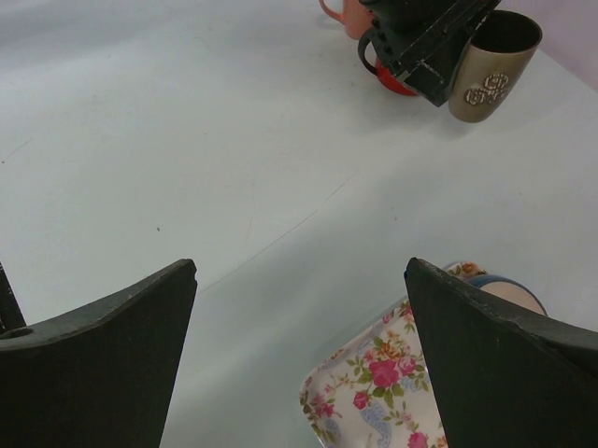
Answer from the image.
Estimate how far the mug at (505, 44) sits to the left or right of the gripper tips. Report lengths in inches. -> Right 7.5 inches
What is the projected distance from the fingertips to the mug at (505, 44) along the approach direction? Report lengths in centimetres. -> About 26.4 centimetres
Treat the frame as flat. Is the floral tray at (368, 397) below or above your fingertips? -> Below
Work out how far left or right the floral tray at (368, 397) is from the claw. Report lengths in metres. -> Right 0.056 metres
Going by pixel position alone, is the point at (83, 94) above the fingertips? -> Yes
